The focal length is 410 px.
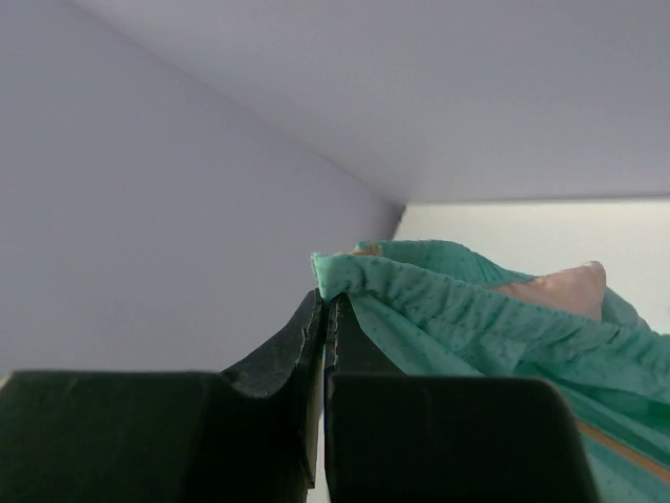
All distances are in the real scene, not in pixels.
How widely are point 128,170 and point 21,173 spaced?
0.153 metres

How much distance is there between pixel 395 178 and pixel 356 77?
33.7cm

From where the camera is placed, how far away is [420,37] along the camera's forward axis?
1.322 feet

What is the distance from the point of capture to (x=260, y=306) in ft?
2.857

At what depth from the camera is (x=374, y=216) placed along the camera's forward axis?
98.8cm

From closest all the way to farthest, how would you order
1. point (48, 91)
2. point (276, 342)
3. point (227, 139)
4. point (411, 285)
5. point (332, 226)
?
1. point (276, 342)
2. point (411, 285)
3. point (48, 91)
4. point (227, 139)
5. point (332, 226)

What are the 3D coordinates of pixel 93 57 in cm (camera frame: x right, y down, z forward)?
(-41.6, -32.0, 67.7)

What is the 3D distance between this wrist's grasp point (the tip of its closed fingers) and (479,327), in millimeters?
60

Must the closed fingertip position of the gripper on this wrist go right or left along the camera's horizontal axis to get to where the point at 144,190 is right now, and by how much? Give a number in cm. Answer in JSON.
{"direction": "left", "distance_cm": 35.4}

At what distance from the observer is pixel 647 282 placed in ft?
1.636

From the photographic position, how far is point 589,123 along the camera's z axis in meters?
0.424

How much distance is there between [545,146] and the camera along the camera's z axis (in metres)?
0.499

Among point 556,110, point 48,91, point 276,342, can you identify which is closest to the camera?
point 276,342

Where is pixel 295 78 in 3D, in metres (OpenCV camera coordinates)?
(-0.069, -0.248, 0.595)

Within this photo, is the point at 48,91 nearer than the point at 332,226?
Yes

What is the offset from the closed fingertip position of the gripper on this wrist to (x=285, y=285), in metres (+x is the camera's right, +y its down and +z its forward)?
(-0.121, 0.060, 0.747)

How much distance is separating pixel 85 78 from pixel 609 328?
31.72 inches

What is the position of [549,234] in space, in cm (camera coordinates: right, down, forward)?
(32.1, -2.4, 63.9)

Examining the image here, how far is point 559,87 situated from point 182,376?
1.479ft

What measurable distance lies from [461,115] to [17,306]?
74.3cm

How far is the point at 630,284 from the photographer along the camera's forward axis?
51.3cm

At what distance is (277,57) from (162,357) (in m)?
0.580

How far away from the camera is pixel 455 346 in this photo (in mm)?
158

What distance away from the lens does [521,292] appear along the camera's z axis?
6.28 inches

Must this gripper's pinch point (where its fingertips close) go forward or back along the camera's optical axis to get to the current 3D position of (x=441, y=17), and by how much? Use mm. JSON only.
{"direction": "forward", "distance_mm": 218}

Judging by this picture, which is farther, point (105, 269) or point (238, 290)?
point (238, 290)
